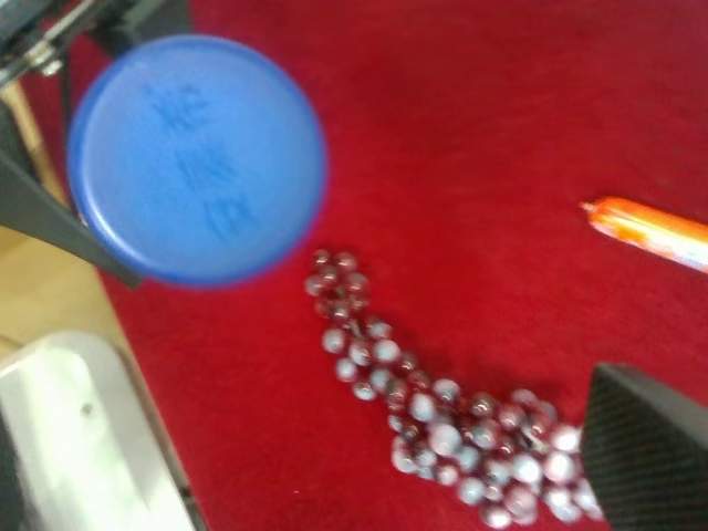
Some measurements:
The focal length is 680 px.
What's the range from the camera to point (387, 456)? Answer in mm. I'd estimate 483 millimeters.
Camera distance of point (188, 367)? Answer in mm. Roughly 514 millimeters from the viewpoint.
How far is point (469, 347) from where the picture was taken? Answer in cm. About 49.7 centimeters.
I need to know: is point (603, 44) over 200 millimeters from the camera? Yes
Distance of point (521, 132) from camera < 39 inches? Yes
